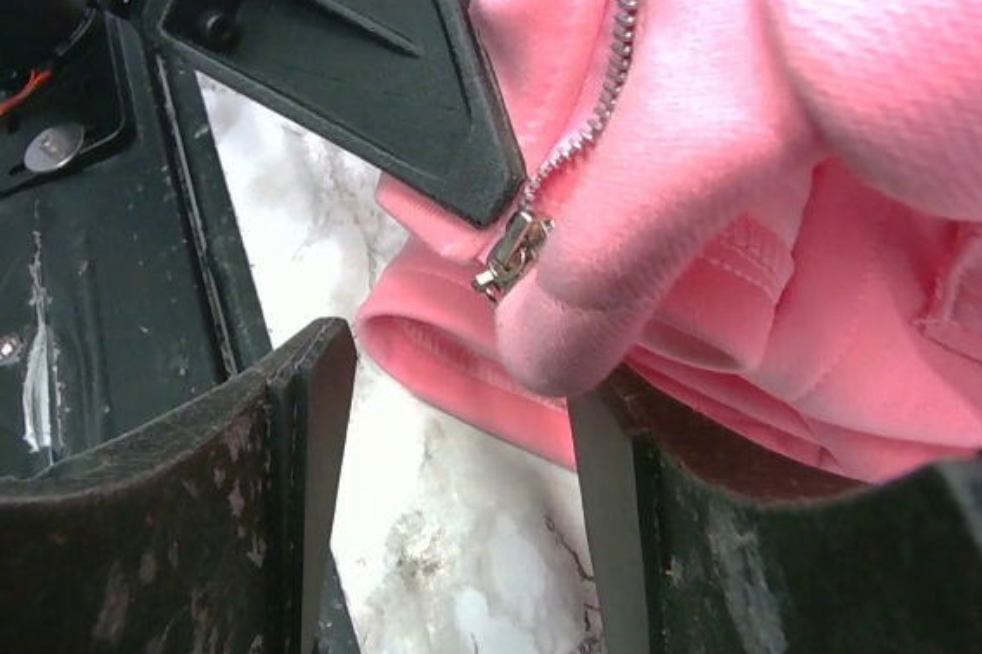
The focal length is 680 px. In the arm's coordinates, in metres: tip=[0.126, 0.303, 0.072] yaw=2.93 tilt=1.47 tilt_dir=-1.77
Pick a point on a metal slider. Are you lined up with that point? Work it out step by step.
Metal slider: at (510, 255)
Spot straight below the gripper: (499, 439)
Offset right in the image ≈ 0.018 m
Offset up in the image ≈ 0.005 m
Image right, in the arm's axes = (cos(yaw), sin(yaw)) = (cos(2.93), sin(2.93)) = (-0.978, 0.210)
Image up, in the arm's axes = (-sin(yaw), cos(yaw)) = (-0.210, -0.978)
Move = offset right × image right + offset up × image up = 0.018 × (-0.978, 0.210) + 0.005 × (-0.210, -0.978) = (-0.019, -0.001) m
Target = tip + move = (0.126, 0.303) + (-0.019, -0.001) = (0.107, 0.302) m
Distance to move = √((-0.019)² + (-0.001)²) = 0.019 m
Lined up (within 0.02 m)? 0.019 < 0.02, so yes
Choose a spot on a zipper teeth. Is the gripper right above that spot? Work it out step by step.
Zipper teeth: at (619, 33)
Spot straight below the gripper: (499, 439)
Offset right in the image ≈ 0.042 m
Offset up in the image ≈ 0.022 m
Image right, in the arm's axes = (cos(yaw), sin(yaw)) = (cos(2.93), sin(2.93)) = (-0.978, 0.210)
Image up, in the arm's axes = (-sin(yaw), cos(yaw)) = (-0.210, -0.978)
Move = offset right × image right + offset up × image up = 0.042 × (-0.978, 0.210) + 0.022 × (-0.210, -0.978) = (-0.046, -0.013) m
Target = tip + move = (0.126, 0.303) + (-0.046, -0.013) = (0.080, 0.290) m
Distance to move = √((-0.046)² + (-0.013)²) = 0.048 m
Lined up (within 0.02 m)? 0.048 ≥ 0.02, so no
